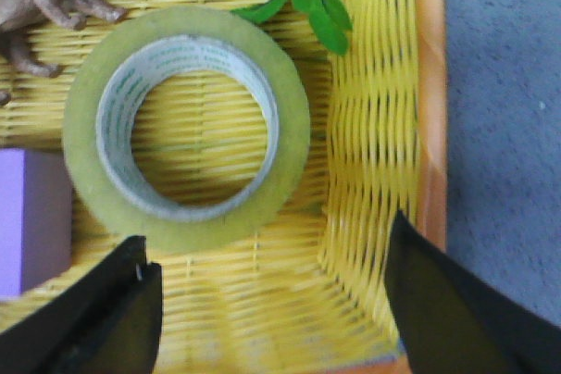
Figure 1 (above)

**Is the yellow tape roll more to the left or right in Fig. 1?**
left

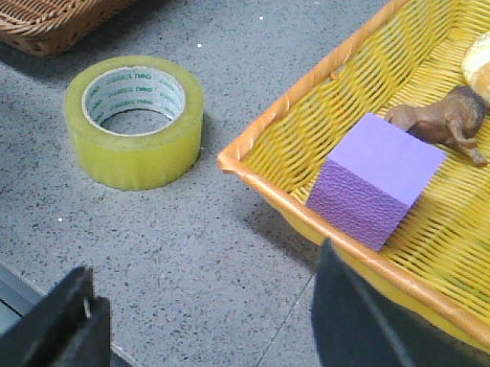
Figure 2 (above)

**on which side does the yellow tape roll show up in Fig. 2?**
left

